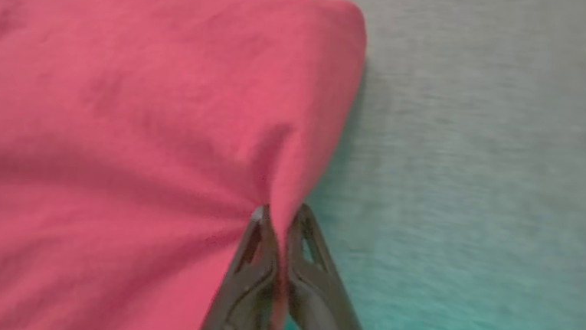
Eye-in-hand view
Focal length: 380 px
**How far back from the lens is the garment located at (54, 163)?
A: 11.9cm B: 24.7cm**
A: 11.9cm

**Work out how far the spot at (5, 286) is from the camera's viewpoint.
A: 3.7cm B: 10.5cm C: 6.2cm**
B: 10.5cm

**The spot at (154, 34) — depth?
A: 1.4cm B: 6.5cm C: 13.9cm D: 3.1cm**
C: 13.9cm

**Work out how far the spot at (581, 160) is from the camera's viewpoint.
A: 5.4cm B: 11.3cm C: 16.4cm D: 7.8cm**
B: 11.3cm

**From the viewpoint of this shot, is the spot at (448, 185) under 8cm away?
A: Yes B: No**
B: No

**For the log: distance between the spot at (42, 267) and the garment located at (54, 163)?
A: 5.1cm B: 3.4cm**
B: 3.4cm

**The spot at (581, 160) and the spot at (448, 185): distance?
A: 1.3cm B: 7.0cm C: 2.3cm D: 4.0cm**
D: 4.0cm

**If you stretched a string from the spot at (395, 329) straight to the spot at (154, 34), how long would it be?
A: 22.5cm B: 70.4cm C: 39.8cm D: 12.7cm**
D: 12.7cm

